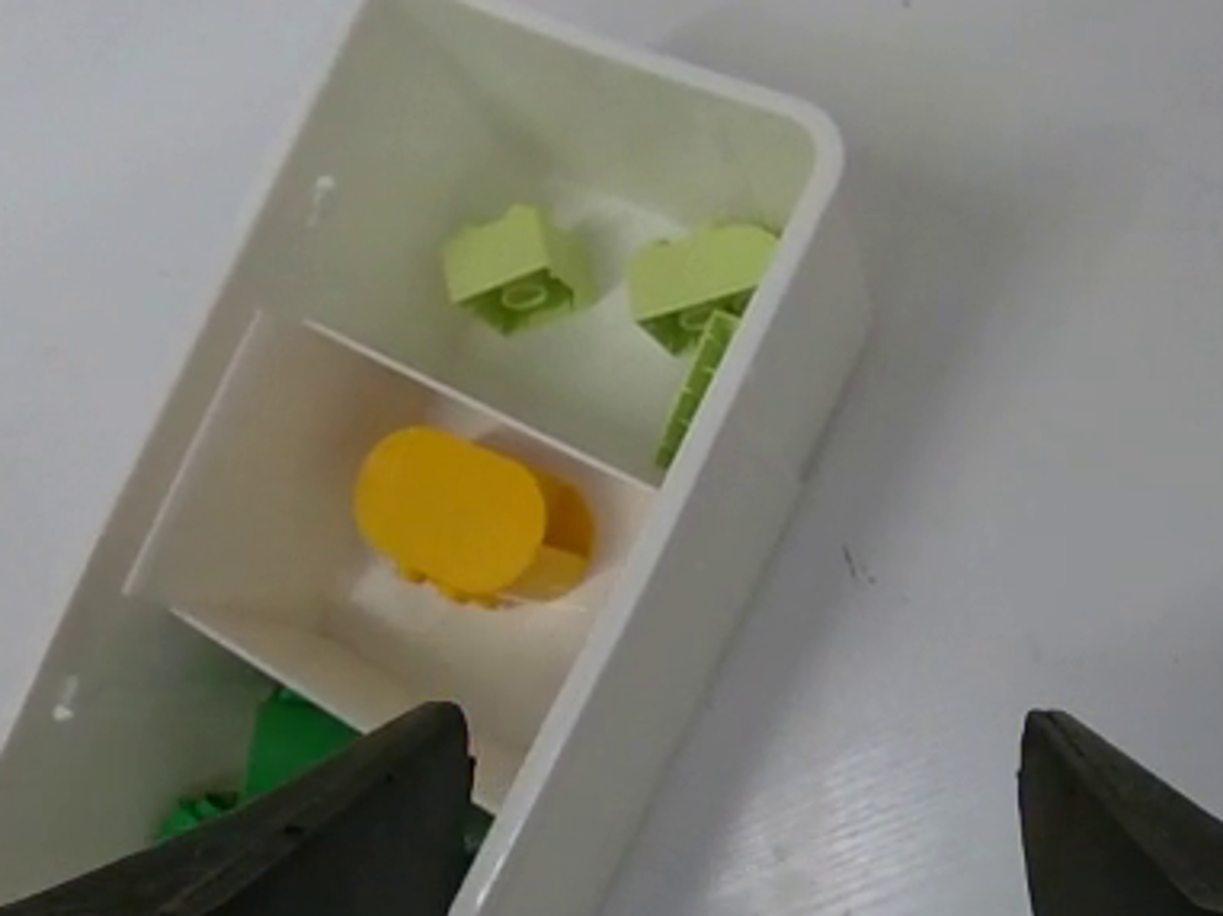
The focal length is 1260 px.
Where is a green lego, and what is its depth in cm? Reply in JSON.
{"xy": [520, 273], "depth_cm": 35.3}
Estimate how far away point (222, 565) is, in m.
0.349
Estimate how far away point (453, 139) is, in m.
0.351
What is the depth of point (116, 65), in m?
0.453
